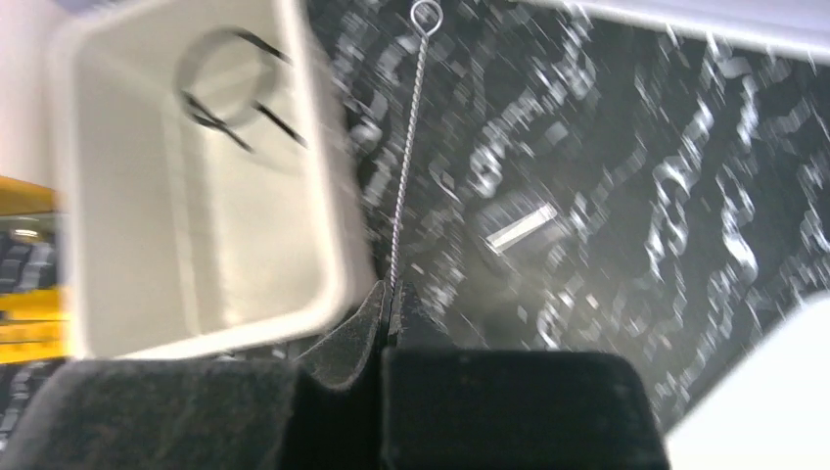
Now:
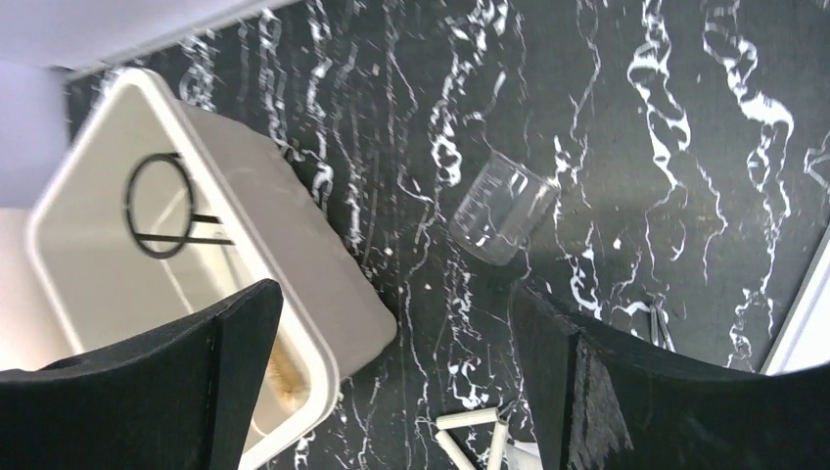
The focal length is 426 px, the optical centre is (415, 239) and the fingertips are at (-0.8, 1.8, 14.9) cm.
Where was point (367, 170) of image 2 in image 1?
[410, 147]
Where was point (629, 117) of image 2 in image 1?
[645, 211]
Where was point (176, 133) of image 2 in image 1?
[297, 42]
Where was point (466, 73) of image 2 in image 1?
[536, 115]
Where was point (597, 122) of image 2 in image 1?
[620, 202]
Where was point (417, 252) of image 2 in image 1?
[422, 235]
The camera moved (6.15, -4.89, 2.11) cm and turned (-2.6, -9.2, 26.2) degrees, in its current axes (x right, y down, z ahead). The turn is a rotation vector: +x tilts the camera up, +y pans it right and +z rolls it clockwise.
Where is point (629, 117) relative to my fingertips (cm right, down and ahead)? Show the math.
Match in image 1: (645, 211)
Lens distortion: small
Without the rotation = (645, 211) rotated by (2.6, 9.2, -26.2) degrees = (696, 61)
Disparity in x = 696 - 629 = 67 px
Pixels from centre = 696 - 415 = 281 px
Depth = (focal length * move right - pixels from centre * move ahead) / disparity = (426 * 6.15 - 281 * 2.11) / 67 = (2619.9 - 592.91) / 67 = 2026.99 / 67 = 30.3 cm
Right of the camera ~ 15.4 cm
Down from the camera ~ -8.7 cm
From the fingertips = (right, down, depth) - fingertips = (15.4, -8.7, 30.3) - (-0.8, 1.8, 14.9) = (16.2, -10.5, 15.4) cm
Would closing now pinch that exact spot? no
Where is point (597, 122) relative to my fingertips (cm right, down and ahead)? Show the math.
Match in image 1: (620, 202)
Lens distortion: small
Without the rotation = (620, 202) rotated by (2.6, 9.2, -26.2) degrees = (665, 66)
Disparity in x = 665 - 597 = 68 px
Pixels from centre = 665 - 415 = 250 px
Depth = (focal length * move right - pixels from centre * move ahead) / disparity = (426 * 6.15 - 250 * 2.11) / 68 = (2619.9 - 527.5) / 68 = 2092.4 / 68 = 30.8 cm
Right of the camera = (x - centre x) * depth / focal length = (597 - 415) * 30.8 / 426 = 13.2 cm
Down from the camera = (y - centre y) * depth / focal length = (122 - 239) * 30.8 / 426 = -8.5 cm
From the fingertips = (right, down, depth) - fingertips = (13.2, -8.5, 30.8) - (-0.8, 1.8, 14.9) = (14.0, -10.3, 15.9) cm
Would closing now pinch that exact spot? no
